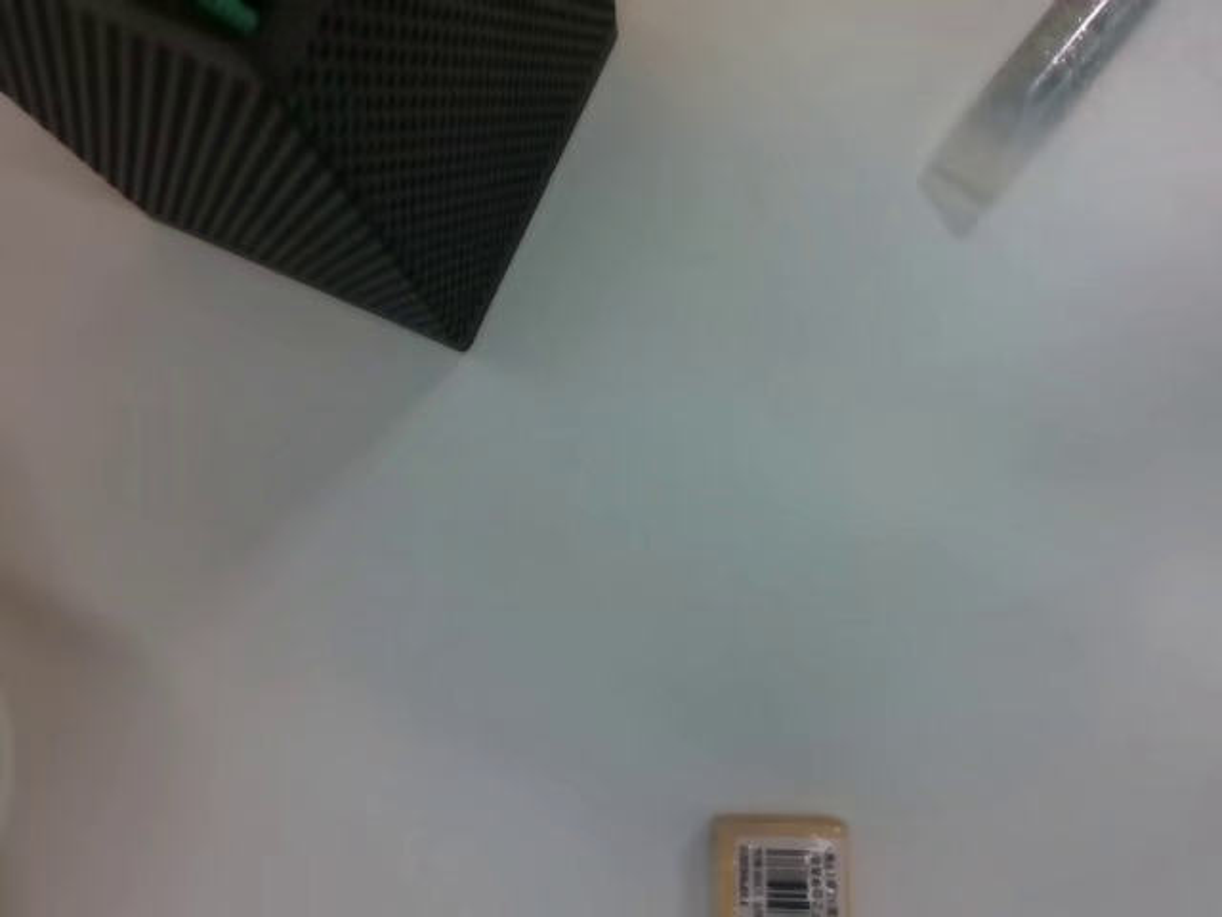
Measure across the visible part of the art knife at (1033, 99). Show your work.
Real size ≈ 1.5 cm
Edges: (998, 71), (1060, 121)
Size in the image = √((1060 − 998)² + (121 − 71)²) = 80 px
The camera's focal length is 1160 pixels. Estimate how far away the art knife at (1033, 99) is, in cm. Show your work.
Distance = focal length × real size ÷ size in the image = 1160 × 1.5 ÷ 80 = 21.8 cm
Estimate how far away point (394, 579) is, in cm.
21.2
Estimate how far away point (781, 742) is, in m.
0.202
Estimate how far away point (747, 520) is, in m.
0.209
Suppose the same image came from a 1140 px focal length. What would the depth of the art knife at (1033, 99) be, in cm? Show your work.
Distance = focal length × real size ÷ size in the image = 1140 × 1.5 ÷ 80 = 21.4 cm
